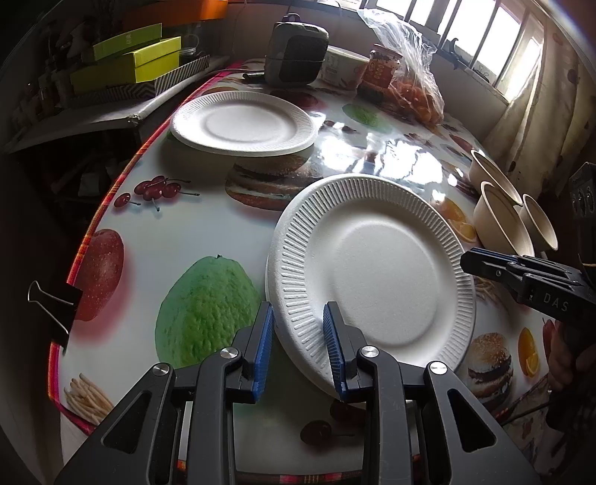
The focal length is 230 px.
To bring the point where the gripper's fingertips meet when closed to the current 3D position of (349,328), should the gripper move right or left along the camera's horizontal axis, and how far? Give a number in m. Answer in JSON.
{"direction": "right", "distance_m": 0.023}

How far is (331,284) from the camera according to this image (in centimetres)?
14.1

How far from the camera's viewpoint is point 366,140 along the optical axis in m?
0.281

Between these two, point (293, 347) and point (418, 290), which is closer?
point (293, 347)

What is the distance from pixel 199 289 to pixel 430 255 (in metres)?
0.184

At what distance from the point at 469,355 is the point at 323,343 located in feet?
0.487

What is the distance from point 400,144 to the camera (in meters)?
0.302

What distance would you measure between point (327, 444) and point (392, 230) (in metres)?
0.165

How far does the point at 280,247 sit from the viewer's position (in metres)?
0.129

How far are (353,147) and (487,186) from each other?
0.196 m

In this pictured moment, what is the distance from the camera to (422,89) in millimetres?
369

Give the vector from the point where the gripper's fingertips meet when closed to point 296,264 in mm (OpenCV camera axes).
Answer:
(0, -26, 2)

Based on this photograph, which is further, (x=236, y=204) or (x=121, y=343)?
(x=236, y=204)

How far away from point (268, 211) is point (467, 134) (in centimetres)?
67.6

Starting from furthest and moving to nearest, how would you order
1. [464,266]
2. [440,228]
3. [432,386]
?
1. [440,228]
2. [464,266]
3. [432,386]

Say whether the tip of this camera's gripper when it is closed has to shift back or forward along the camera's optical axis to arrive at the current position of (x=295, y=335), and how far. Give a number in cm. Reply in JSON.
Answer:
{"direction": "back", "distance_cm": 2.1}

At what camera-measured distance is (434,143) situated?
35.6 cm

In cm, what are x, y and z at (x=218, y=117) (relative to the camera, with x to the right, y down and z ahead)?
(-9.6, -16.3, 23.7)

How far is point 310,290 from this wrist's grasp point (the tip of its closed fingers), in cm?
1.4

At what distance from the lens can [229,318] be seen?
135 mm

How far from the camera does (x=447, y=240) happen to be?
17.1cm

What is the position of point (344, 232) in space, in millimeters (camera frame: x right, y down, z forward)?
(35, -12, 163)

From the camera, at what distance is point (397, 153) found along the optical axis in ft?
0.928

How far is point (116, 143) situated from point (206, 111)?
41.5cm

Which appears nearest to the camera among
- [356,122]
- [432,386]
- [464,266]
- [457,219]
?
[432,386]

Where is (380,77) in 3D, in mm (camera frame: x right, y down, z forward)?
(172, -351, 345)
